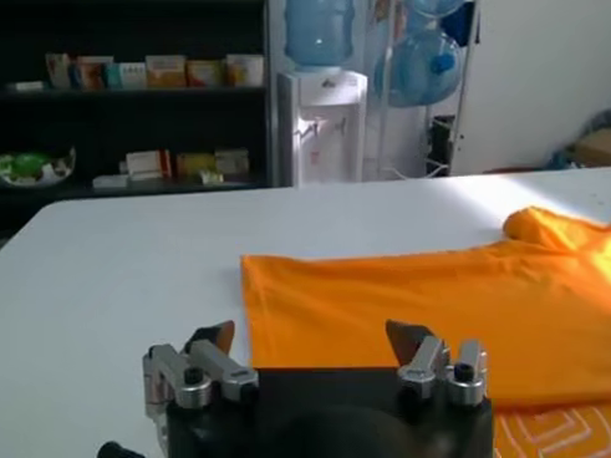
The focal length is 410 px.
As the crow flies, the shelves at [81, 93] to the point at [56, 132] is 32 centimetres.
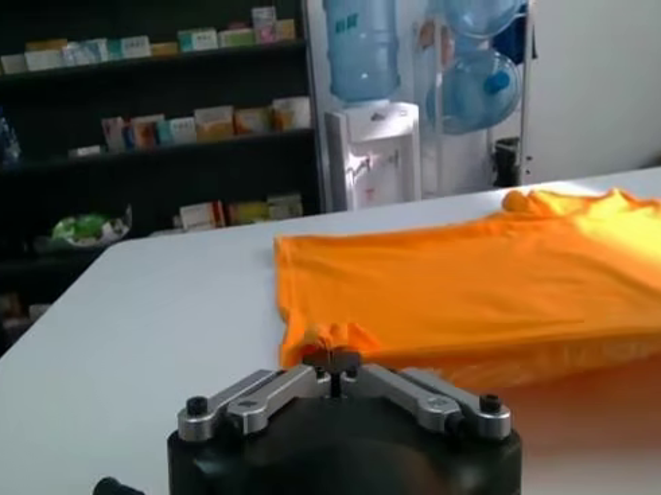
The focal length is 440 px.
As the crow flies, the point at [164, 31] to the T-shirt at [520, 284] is 175 centimetres.
